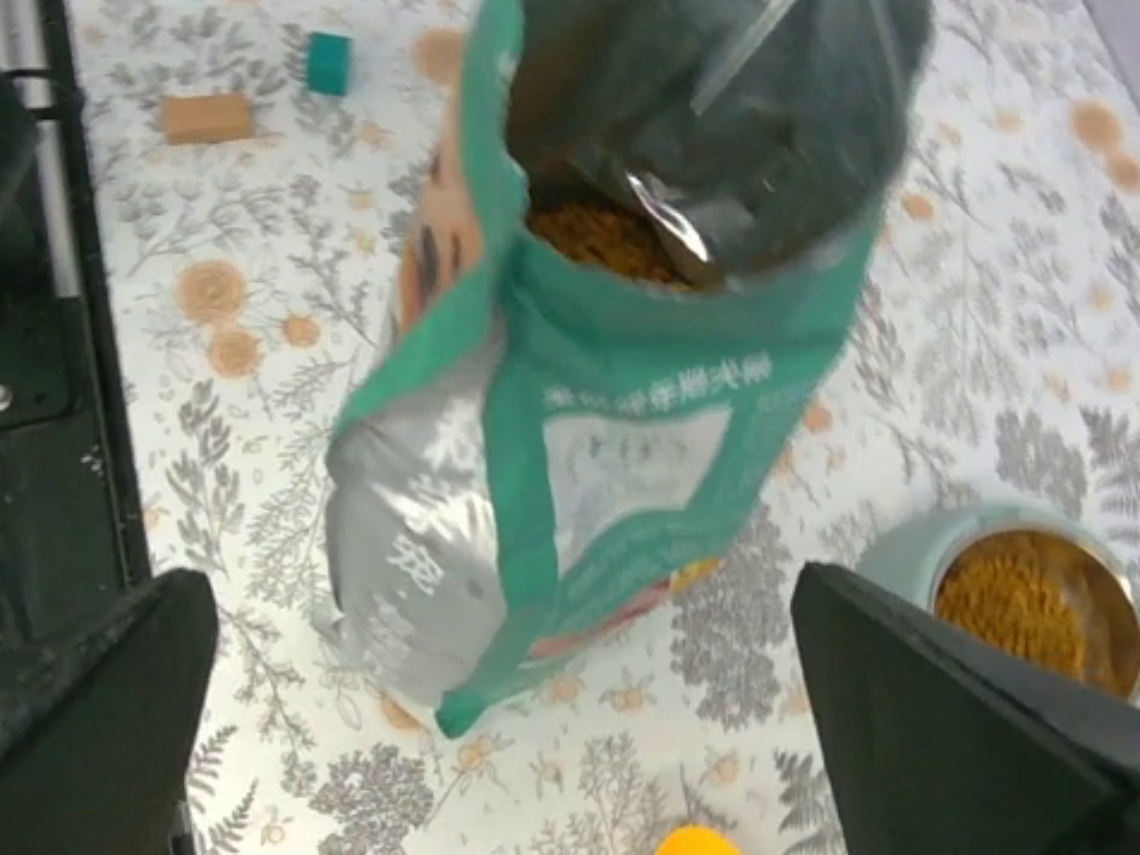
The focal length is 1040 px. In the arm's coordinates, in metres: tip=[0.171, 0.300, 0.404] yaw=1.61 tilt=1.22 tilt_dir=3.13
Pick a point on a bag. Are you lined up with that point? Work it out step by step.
Bag: at (698, 37)
Spot straight below the gripper: (413, 756)
Offset right in the image ≈ 0.068 m
Offset up in the image ≈ 0.187 m
Image right, in the arm's axes = (cos(yaw), sin(yaw)) = (cos(1.61), sin(1.61)) = (-0.039, 0.999)
Image up, in the arm's axes = (-sin(yaw), cos(yaw)) = (-0.999, -0.039)
Move = offset right * image right + offset up * image up = 0.068 * (-0.039, 0.999) + 0.187 * (-0.999, -0.039) = (-0.189, 0.061) m
New position = tip + move = (0.171, 0.300) + (-0.189, 0.061) = (-0.018, 0.361) m
Length of the move = sqrt((-0.189)^2 + 0.061^2) = 0.199 m
Lined up (within 0.02 m)? 0.199 >= 0.02, so no
